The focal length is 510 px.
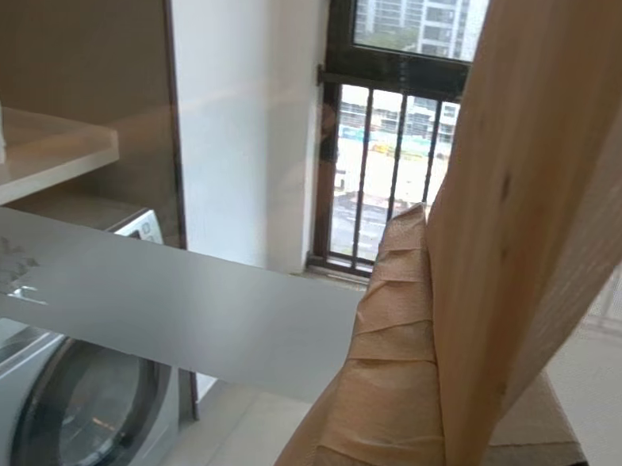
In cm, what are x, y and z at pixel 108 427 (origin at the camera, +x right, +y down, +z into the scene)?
(-44.5, 43.8, 120.9)

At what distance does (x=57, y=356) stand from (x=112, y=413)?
0.26 m

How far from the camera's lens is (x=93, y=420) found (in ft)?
3.79

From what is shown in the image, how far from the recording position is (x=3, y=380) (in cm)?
95.1

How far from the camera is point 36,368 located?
1000 millimetres

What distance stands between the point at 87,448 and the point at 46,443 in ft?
0.42

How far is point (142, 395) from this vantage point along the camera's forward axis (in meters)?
1.30

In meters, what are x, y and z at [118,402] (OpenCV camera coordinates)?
(-0.430, 0.388, 1.231)

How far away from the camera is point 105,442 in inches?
47.69

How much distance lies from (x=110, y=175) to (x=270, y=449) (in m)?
0.89

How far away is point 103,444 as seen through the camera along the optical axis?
120.6 cm

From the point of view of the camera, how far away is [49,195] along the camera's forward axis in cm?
125.6

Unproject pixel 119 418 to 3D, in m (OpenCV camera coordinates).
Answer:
(-0.432, 0.428, 1.241)

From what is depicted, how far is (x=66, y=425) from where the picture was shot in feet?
3.53

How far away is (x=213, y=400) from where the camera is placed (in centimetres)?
170.8
